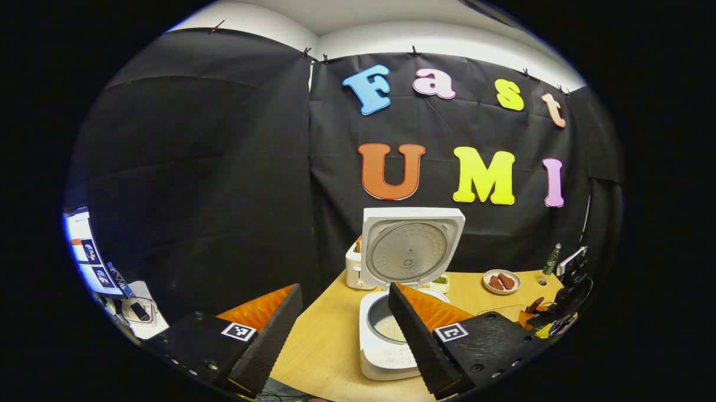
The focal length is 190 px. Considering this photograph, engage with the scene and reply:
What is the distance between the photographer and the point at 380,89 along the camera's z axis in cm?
79.5

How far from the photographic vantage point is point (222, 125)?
48.3 centimetres

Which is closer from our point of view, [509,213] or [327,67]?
[509,213]

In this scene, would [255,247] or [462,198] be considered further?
[462,198]

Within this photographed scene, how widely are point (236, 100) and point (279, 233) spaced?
2.151 ft

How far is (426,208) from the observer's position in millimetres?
378

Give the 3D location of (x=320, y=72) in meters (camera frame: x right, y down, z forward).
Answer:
(-0.207, -0.849, 0.832)

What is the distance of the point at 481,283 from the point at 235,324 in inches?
32.15

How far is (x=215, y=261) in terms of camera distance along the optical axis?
0.496 m

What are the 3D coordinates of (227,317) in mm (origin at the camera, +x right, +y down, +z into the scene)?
(-77, 78, 70)

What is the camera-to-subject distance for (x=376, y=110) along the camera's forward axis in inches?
32.35

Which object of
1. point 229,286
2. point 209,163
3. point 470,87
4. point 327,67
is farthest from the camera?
point 327,67

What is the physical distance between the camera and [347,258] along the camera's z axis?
0.616 meters

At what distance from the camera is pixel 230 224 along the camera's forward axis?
1.830 feet

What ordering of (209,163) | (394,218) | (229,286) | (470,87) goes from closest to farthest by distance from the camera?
(394,218), (209,163), (229,286), (470,87)

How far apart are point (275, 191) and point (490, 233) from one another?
99.3 cm

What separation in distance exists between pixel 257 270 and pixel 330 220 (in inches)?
17.83

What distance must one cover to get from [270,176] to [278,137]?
197 mm

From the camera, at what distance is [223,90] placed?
432mm

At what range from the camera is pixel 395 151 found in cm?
83.0

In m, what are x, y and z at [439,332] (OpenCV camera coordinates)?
(0.040, 0.072, 0.062)

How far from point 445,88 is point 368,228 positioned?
87.9 cm
